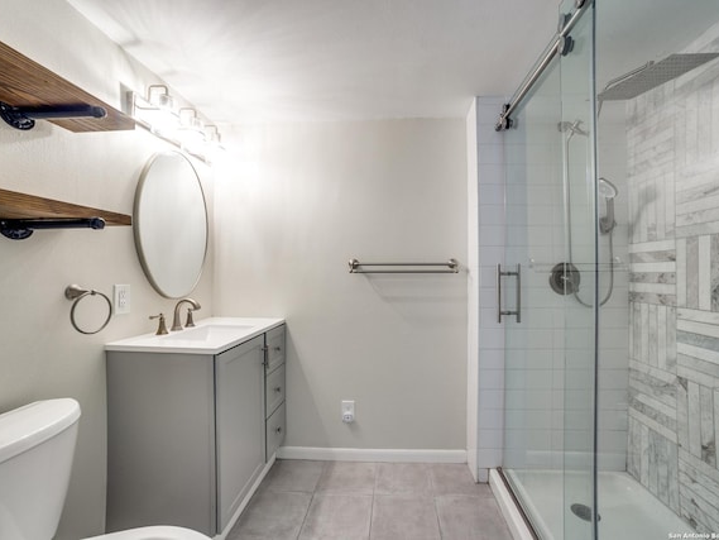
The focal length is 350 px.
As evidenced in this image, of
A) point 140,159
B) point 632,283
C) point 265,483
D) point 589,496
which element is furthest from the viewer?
point 265,483

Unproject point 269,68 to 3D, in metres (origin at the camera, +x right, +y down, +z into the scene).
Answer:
(-0.42, -0.94, 1.65)

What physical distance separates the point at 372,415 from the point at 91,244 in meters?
1.68

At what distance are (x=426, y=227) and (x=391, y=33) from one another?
3.40 ft

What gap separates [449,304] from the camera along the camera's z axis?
210 cm

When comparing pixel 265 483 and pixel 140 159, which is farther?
pixel 265 483

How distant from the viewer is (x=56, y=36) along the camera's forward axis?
1.21 m

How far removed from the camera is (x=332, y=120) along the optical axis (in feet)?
7.11

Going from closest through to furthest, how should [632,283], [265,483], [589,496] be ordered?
[589,496], [632,283], [265,483]

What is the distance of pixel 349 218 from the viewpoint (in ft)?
7.07

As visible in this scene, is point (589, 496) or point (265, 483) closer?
point (589, 496)

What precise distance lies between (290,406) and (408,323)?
0.91 meters

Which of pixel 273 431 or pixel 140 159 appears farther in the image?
pixel 273 431

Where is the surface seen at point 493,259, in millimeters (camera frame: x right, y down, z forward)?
(740, -56, 1875)

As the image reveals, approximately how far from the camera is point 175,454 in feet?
4.62

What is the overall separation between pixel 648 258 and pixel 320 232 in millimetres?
1649

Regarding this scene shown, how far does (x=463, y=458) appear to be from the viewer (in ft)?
6.84

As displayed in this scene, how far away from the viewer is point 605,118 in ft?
3.88

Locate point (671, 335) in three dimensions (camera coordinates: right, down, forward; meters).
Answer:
(1.29, 0.27, 1.37)

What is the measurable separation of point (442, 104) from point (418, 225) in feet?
2.30

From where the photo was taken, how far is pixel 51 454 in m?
0.95

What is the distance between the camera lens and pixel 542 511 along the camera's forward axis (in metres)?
1.41

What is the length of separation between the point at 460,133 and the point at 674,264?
129 centimetres
